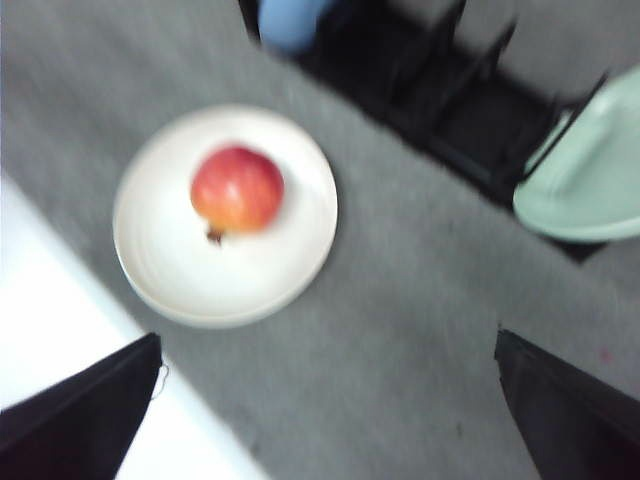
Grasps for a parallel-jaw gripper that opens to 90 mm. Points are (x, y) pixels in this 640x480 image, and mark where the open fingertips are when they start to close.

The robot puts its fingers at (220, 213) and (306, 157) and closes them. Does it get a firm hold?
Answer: No

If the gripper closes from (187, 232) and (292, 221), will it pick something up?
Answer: No

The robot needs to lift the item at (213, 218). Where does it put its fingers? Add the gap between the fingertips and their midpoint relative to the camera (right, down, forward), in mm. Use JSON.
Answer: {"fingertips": [[186, 196], [289, 183]], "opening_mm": 90, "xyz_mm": [-79, -42, 393]}

